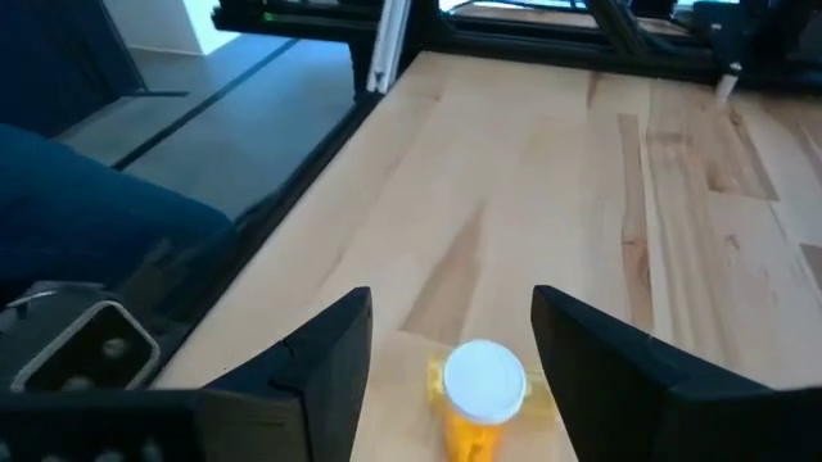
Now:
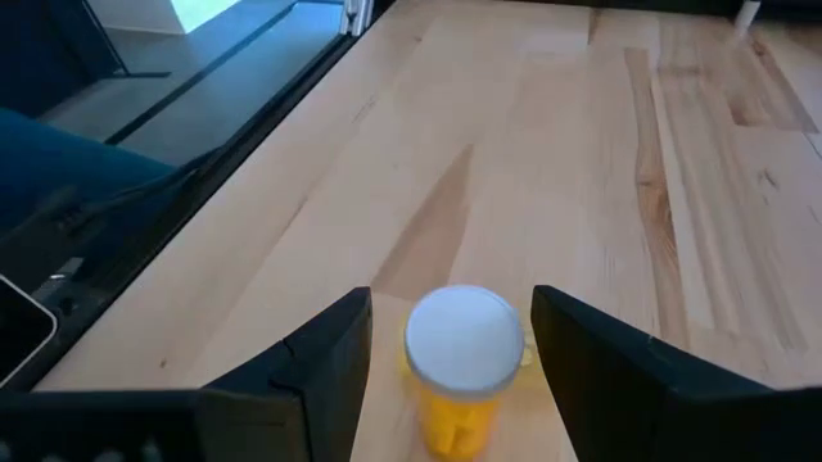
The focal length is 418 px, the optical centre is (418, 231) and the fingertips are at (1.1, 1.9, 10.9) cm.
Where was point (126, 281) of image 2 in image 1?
[199, 316]
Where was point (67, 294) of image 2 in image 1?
[159, 326]
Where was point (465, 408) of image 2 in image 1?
[479, 427]
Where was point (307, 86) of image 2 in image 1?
[342, 139]
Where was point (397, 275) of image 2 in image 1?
[422, 319]
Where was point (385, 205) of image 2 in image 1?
[412, 256]
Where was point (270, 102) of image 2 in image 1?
[310, 156]
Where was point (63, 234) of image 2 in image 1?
[160, 278]
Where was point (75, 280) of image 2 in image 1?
[161, 314]
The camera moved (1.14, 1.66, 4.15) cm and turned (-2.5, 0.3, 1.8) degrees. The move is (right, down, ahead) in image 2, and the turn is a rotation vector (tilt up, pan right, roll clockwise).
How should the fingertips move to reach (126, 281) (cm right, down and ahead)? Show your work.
Same point in image 1: (199, 316)
Lens distortion: small
Without the rotation = (199, 316) rotated by (2.5, -0.3, -1.8) degrees = (201, 304)
Disparity in x = 201 - 126 = 75 px
Pixels from centre = 201 - 418 = -217 px
Depth = (focal length * move right - pixels from centre * move ahead) / disparity = (418 * 1.14 - (-217) * 4.15) / 75 = (476.52 - (-900.55)) / 75 = 1377.07 / 75 = 18.4 cm
Right of the camera ≈ -13.1 cm
Down from the camera ≈ 2.2 cm
From the fingertips = (right, down, depth) - fingertips = (-13.1, 2.2, 18.4) - (1.1, 1.9, 10.9) = (-14.2, 0.3, 7.5) cm
Would the fingertips close on that exact spot? no
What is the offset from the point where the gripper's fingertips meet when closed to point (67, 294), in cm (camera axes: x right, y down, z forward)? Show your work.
Same point in image 1: (159, 326)
Lens distortion: small
Without the rotation = (159, 326) rotated by (2.5, -0.3, -1.8) degrees = (161, 315)
Disparity in x = 161 - 67 = 94 px
Pixels from centre = 161 - 418 = -257 px
Depth = (focal length * move right - pixels from centre * move ahead) / disparity = (418 * 1.14 - (-257) * 4.15) / 94 = (476.52 - (-1066.55)) / 94 = 1543.07 / 94 = 16.4 cm
Right of the camera ≈ -14.0 cm
Down from the camera ≈ 2.5 cm
From the fingertips = (right, down, depth) - fingertips = (-14.0, 2.5, 16.4) - (1.1, 1.9, 10.9) = (-15.1, 0.6, 5.5) cm
Would the fingertips close on that exact spot? no
